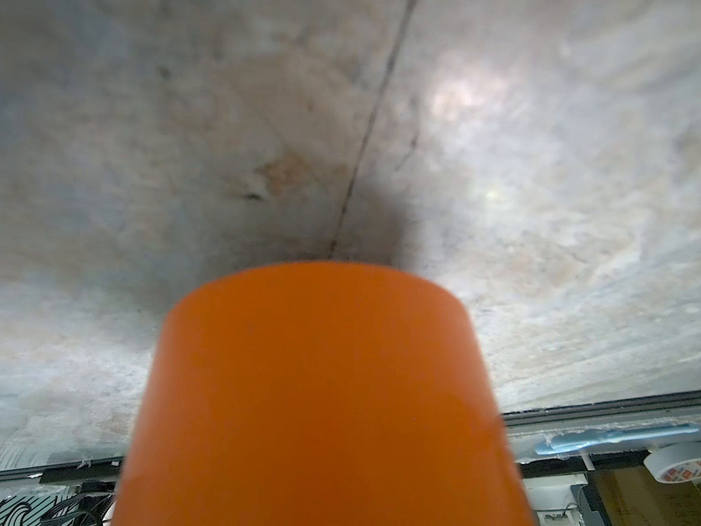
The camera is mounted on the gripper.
**Question:** Estimate how far from the lens the spot at 617,369 is.
**Answer:** about 161mm

**Question:** What depth does the camera see the spot at 104,360 at?
**Answer:** about 90mm

**Question:** Depth check: is the spot at 61,302 in front of the spot at 292,135 from the camera's point of view?
**Answer:** no

**Question:** Estimate the camera's range to the spot at 424,129.
**Answer:** about 45mm

